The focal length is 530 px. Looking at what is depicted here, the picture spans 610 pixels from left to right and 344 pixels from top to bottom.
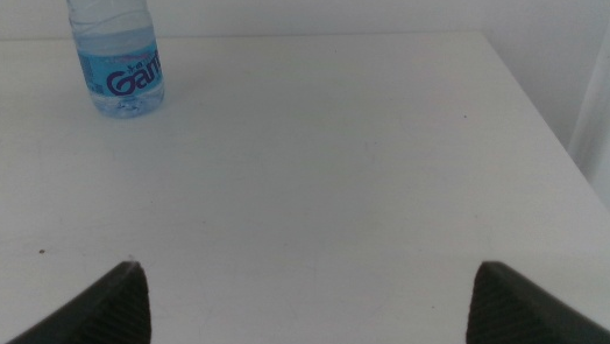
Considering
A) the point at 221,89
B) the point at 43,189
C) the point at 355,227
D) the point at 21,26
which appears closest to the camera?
the point at 355,227

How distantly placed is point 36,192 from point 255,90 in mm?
215

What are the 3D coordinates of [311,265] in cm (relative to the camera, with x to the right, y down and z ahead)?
(0.4, 5.7, 32.3)

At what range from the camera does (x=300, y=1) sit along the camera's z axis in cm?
59.7

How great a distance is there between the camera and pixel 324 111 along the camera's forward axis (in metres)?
0.471

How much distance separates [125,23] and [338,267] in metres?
0.266

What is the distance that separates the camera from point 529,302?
0.097 metres

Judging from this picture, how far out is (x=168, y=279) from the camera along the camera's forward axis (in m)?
0.311

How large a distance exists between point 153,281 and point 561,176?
0.298 m

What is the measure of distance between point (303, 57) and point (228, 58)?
0.080m

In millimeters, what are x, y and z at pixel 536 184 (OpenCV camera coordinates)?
(166, 9, 390)

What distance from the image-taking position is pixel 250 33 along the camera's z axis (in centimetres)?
61.9

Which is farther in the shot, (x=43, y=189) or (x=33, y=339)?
(x=43, y=189)

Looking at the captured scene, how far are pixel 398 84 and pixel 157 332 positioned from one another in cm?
33.4

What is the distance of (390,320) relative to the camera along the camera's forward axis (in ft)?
0.954

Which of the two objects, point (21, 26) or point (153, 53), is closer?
point (153, 53)

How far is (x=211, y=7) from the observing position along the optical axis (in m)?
0.598

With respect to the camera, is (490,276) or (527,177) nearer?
(490,276)

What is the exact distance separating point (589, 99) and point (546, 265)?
423 millimetres

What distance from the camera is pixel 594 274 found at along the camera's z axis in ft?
1.051

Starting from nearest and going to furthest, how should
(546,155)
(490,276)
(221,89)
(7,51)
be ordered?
(490,276)
(546,155)
(221,89)
(7,51)

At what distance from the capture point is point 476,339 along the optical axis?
117 mm

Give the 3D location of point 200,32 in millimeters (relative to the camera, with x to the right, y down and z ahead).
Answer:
(-123, -165, 616)
